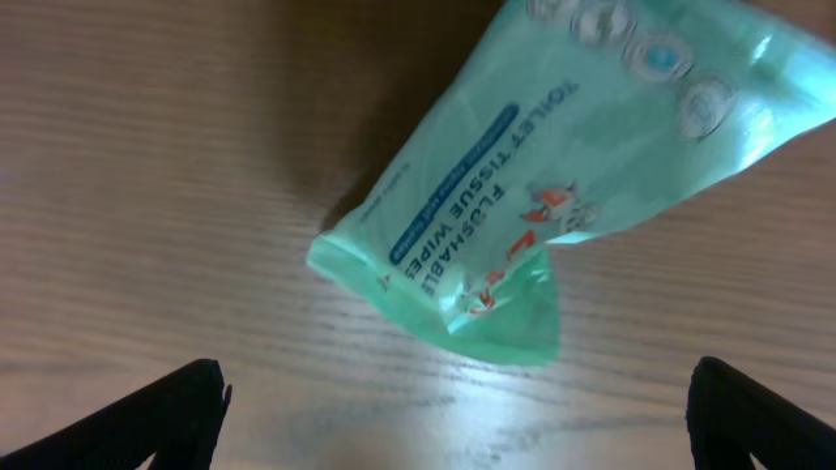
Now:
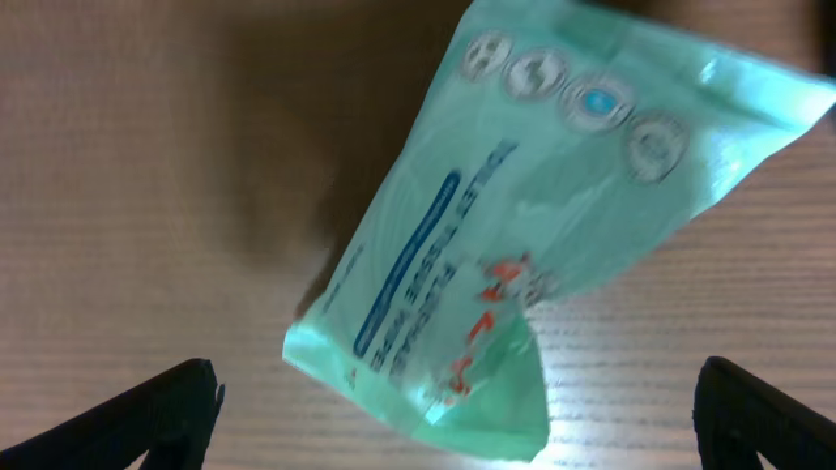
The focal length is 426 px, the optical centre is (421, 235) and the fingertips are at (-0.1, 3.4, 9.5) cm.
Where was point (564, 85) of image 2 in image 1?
[631, 37]
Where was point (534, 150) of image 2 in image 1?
[594, 93]
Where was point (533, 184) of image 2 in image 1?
[589, 124]
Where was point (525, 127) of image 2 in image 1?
[588, 71]
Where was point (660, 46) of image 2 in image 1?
[723, 16]
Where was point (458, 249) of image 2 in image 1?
[509, 173]
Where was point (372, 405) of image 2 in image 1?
[394, 313]
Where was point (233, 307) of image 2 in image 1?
[261, 212]
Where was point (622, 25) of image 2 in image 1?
out of view
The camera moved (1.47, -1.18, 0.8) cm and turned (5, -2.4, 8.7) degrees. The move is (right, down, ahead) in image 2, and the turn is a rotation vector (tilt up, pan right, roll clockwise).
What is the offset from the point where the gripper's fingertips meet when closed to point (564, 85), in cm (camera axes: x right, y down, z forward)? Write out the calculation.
Match in image 1: (631, 37)
Lens distortion: small
Corrected for the turn = (631, 37) rotated by (-5, 2.4, -8.7) degrees = (616, 47)
Disparity in x = 616 - 564 = 52 px
Pixels from centre = 616 - 421 = 195 px
Depth = (focal length * move right - pixels from centre * move ahead) / disparity = (426 * 1.47 - 195 * 0.8) / 52 = (626.22 - 156) / 52 = 470.22 / 52 = 9.0 cm
Right of the camera = (x - centre x) * depth / focal length = (564 - 421) * 9.0 / 426 = 3.0 cm
Down from the camera = (y - centre y) * depth / focal length = (85 - 235) * 9.0 / 426 = -3.2 cm
From the fingertips = (right, down, depth) - fingertips = (3.0, -3.2, 9.0) - (-0.1, 3.4, 9.5) = (3.1, -6.6, -0.5) cm
Between the fingers? no
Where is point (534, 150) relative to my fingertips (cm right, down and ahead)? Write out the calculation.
Match in image 1: (594, 93)
Lens distortion: small
Corrected for the turn = (594, 93) rotated by (-5, 2.4, -8.7) degrees = (589, 106)
Disparity in x = 589 - 534 = 55 px
Pixels from centre = 589 - 421 = 168 px
Depth = (focal length * move right - pixels from centre * move ahead) / disparity = (426 * 1.47 - 168 * 0.8) / 55 = (626.22 - 134.4) / 55 = 491.82 / 55 = 8.9 cm
Right of the camera = (x - centre x) * depth / focal length = (534 - 421) * 8.9 / 426 = 2.4 cm
Down from the camera = (y - centre y) * depth / focal length = (150 - 235) * 8.9 / 426 = -1.8 cm
From the fingertips = (right, down, depth) - fingertips = (2.4, -1.8, 8.9) - (-0.1, 3.4, 9.5) = (2.5, -5.2, -0.6) cm
Between the fingers? no
